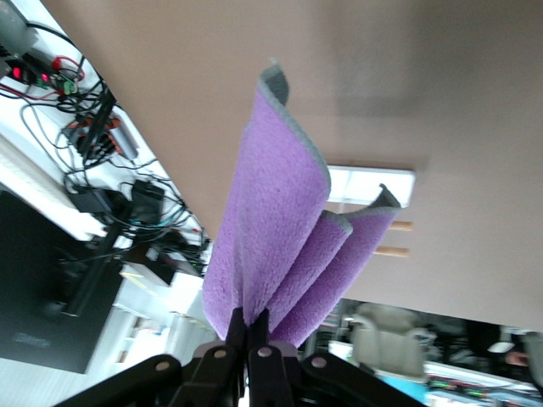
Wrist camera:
camera depth of point 13,337	78.1 centimeters.
sensor-to-towel at 279,245 distance	15.0 centimeters.
point 219,108 / point 54,181 distance	67.4 centimeters.
proximity winner point 93,300 vs point 344,287	Point 344,287.
camera range to point 323,280	18.3 centimeters.
camera depth of point 219,108	53.8 centimeters.
camera-to-point 221,390 distance	9.2 centimeters.
distance camera to point 54,181	93.3 centimeters.
